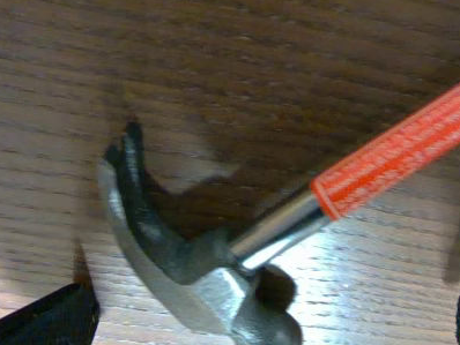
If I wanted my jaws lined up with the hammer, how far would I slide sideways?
Left by 0.013m.

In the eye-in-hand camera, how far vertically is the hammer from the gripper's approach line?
Up by 0.019m.

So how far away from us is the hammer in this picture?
0.078m.

